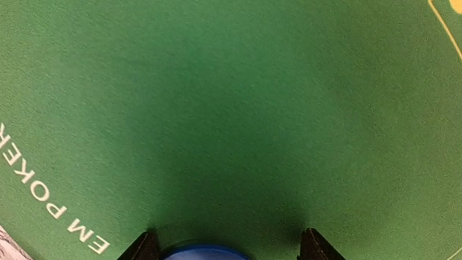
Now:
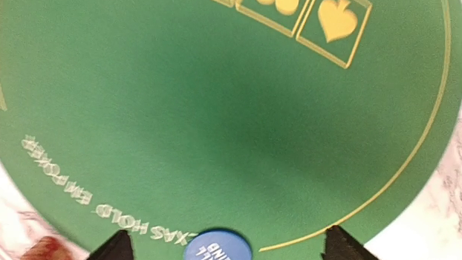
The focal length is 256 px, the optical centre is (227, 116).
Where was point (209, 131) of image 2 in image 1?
[347, 184]
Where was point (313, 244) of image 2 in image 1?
out of view
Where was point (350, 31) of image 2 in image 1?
out of view
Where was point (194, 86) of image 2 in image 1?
[353, 109]
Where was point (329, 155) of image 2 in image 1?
[440, 221]
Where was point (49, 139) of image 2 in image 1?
[34, 138]
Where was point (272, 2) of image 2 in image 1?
[461, 15]
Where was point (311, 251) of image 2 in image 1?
out of view
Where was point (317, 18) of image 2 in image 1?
out of view
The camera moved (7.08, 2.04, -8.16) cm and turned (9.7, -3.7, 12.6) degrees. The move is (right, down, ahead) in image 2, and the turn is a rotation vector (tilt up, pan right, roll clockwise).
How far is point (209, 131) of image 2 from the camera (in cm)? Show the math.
Same point in image 1: (347, 184)
Lens distortion: too large to triangulate
Depth ≈ 16.4 cm
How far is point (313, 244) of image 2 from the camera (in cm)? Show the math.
Same point in image 1: out of view, so can't triangulate
Depth ≈ 17.2 cm
